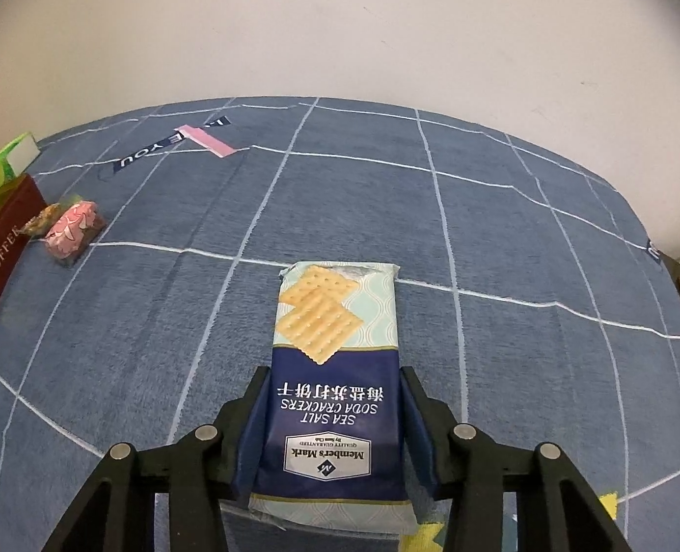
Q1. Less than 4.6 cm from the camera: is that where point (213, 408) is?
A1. no

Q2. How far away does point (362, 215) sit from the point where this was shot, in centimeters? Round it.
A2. approximately 20 cm

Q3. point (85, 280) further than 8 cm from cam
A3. yes

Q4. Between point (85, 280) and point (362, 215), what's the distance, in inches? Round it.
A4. approximately 8 in

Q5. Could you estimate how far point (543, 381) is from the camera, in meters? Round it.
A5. approximately 0.13 m

